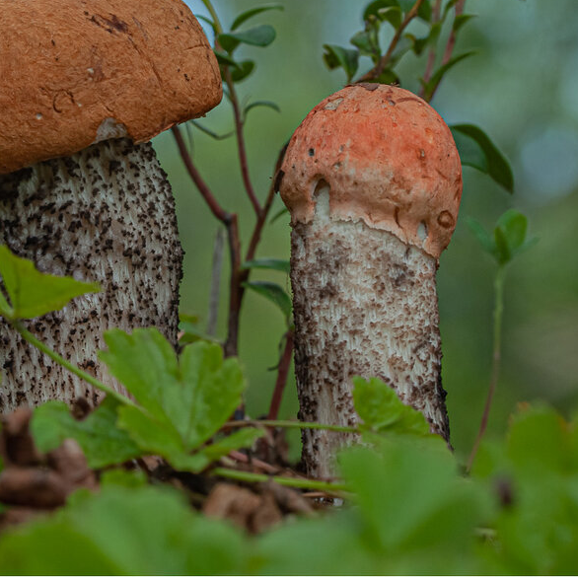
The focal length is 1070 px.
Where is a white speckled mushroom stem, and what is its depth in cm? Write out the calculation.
Position in the image: (361, 327)
Opposite edges: (325, 186), (333, 471)
Apparent span = √((333 − 325)² + (471 − 186)²) = 285 px
Real span ≈ 5.4 cm
Distance = focal length × real span ÷ apparent span = 1070 × 5.4 ÷ 285 = 20.3 cm
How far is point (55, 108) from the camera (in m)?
0.203
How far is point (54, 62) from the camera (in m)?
0.202
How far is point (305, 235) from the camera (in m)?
0.206
